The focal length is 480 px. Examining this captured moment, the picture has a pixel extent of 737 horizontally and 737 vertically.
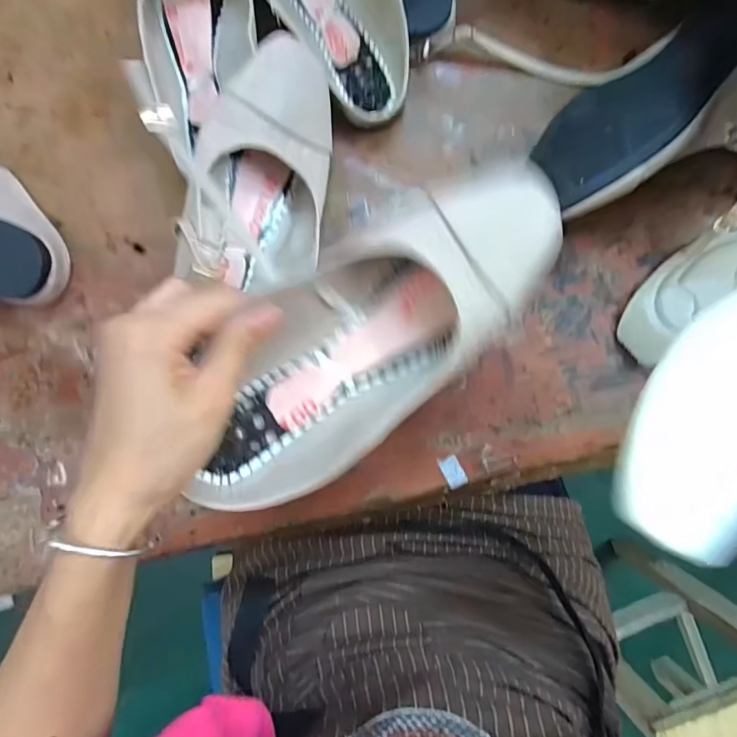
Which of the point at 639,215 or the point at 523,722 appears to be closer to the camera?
the point at 523,722

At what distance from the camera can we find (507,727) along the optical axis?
0.954 feet

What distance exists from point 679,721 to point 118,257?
0.784 metres

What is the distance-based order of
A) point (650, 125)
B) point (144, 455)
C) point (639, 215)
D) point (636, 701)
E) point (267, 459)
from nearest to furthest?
1. point (144, 455)
2. point (267, 459)
3. point (650, 125)
4. point (639, 215)
5. point (636, 701)

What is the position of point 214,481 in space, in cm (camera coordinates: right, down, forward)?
(-8.8, 6.4, 27.2)

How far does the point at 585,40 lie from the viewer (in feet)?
1.326

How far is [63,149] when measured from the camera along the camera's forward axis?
0.392 m

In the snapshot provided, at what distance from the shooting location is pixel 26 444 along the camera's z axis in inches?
14.95

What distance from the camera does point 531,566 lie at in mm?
426

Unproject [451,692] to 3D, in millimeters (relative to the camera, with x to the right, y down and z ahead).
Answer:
(53, 207, 305)

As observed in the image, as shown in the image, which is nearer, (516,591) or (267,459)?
(267,459)

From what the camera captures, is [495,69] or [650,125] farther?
[495,69]

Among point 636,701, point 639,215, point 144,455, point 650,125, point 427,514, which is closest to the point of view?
point 144,455

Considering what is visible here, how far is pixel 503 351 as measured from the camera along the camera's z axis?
38.8cm

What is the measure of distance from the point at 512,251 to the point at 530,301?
0.147 metres

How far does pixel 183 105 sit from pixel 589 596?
544 millimetres

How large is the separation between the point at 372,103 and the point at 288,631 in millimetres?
445

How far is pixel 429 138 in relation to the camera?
0.395m

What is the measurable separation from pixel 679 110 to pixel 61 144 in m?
0.468

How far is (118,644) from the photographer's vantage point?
26.7cm

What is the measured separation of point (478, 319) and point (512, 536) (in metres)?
0.264

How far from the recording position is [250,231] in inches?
14.52

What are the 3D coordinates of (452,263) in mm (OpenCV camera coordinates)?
(44, -55, 250)
